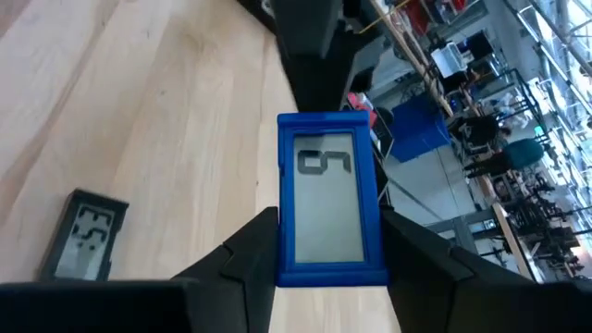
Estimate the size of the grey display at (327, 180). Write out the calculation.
Real size ≈ 4.5 cm
Opposite edges: (326, 135), (329, 262)
Size in the image = √((329 − 326)² + (262 − 135)²) = 127 px
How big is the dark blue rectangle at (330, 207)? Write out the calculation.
Real size ≈ 6.1 cm
Opposite edges: (328, 112), (332, 285)
Size in the image = √((332 − 328)² + (285 − 112)²) = 173 px
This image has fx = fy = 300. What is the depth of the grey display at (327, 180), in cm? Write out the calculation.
Depth = focal length × real size / size in the image = 300 × 4.5 / 127 = 10.6 cm
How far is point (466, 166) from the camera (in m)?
4.99
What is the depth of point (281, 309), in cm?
29.8
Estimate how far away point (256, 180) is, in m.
0.34
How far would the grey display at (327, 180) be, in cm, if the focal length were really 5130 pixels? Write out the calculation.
Depth = focal length × real size / size in the image = 5130 × 4.5 / 127 = 181.8 cm
